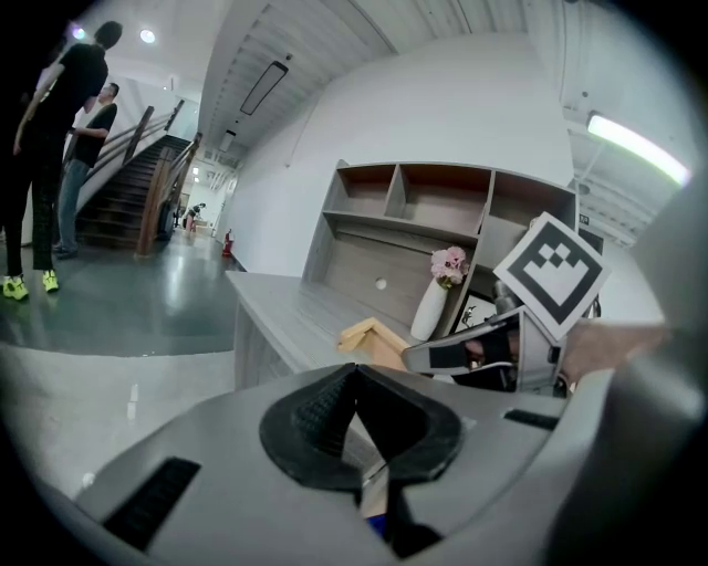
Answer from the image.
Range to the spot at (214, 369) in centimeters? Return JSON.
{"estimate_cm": 63.9}
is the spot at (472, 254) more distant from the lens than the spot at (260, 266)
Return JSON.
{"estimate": false}
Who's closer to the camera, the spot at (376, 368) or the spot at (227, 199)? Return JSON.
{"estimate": "spot at (376, 368)"}
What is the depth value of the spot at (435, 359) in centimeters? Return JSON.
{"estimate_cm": 13.5}
